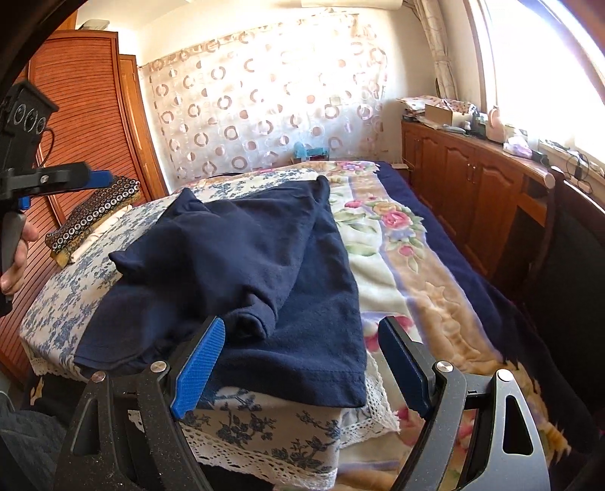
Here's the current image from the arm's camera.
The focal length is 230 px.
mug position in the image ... not found
